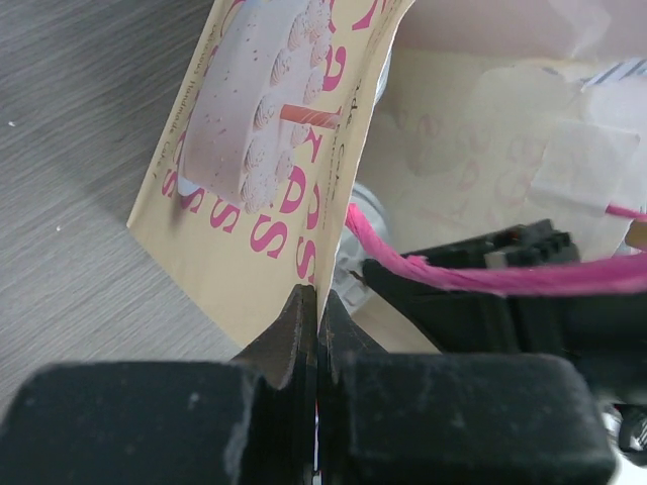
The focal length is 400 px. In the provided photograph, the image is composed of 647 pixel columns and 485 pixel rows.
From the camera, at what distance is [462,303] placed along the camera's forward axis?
184mm

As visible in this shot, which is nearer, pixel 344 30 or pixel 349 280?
pixel 344 30

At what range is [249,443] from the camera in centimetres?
3.4

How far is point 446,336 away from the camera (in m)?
0.192

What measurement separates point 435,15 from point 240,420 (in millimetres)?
254

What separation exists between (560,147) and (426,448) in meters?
0.234

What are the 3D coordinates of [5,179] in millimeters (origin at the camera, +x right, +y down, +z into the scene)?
(-209, -43, 257)

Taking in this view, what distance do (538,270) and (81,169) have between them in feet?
0.956

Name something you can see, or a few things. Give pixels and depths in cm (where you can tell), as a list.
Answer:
- pink cord handle (485, 275)
- tan paper bag (253, 152)
- grey wood-grain table (72, 202): 28.1 cm

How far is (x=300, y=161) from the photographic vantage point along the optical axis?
0.530 feet

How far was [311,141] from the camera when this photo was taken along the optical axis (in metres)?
0.158

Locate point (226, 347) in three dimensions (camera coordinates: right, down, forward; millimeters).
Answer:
(-95, 100, 386)

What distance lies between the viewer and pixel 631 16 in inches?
6.95

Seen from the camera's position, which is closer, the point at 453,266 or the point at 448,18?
the point at 453,266

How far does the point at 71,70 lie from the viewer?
0.260 metres

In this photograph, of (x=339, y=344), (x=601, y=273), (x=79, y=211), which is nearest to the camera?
(x=339, y=344)

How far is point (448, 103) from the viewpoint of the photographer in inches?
10.04

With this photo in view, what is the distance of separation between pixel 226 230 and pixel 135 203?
14.3 centimetres
